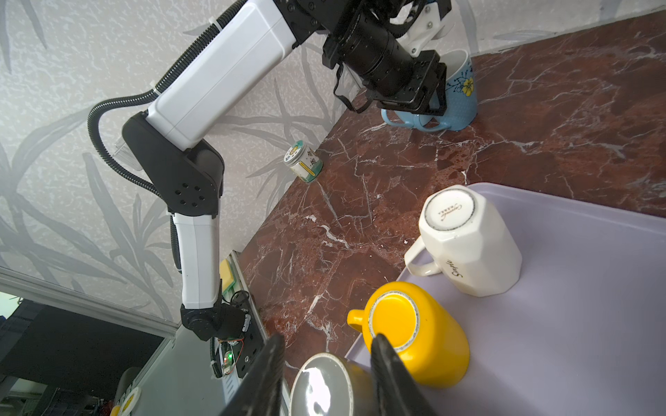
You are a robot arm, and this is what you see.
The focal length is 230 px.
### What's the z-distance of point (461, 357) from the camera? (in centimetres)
Around 23.4 cm.

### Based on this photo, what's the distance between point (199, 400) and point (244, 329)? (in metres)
Around 0.172 m.

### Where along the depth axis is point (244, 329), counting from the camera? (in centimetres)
Around 50.1 cm.

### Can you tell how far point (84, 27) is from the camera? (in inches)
Around 20.1 in.

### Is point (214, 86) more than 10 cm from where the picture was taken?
Yes.

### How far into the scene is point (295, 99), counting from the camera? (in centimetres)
Around 77.8 cm.

